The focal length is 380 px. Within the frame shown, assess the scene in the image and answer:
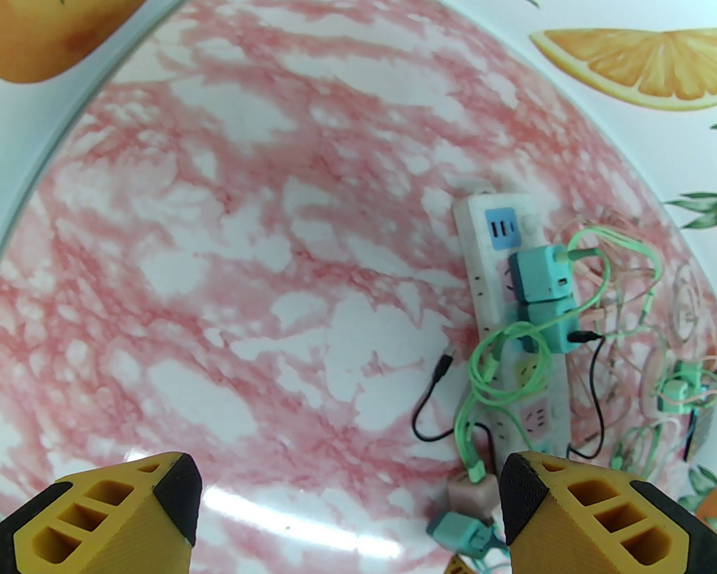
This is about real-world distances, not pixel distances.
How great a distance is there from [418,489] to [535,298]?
0.18 m

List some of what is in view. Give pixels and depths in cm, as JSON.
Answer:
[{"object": "table", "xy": [194, 252], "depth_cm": 25.1}]

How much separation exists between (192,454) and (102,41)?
0.39m

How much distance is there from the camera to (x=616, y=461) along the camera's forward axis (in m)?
0.36

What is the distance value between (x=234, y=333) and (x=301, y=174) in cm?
12.7

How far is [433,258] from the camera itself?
30.7 cm

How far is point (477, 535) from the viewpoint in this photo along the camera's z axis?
0.759ft

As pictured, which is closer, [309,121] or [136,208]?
[136,208]

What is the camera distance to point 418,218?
1.007ft

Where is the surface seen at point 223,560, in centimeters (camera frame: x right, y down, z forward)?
(-10.6, 21.7, 22.8)

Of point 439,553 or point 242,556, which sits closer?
point 242,556

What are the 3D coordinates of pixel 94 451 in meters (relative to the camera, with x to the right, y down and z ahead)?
(-0.195, 0.122, 0.210)

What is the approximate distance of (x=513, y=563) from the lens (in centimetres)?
7.5

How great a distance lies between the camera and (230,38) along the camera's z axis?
10.73 inches

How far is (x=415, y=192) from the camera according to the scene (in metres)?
0.31

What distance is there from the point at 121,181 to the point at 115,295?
3.38 inches

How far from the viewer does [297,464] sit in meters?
0.26

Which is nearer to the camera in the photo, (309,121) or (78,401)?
(78,401)
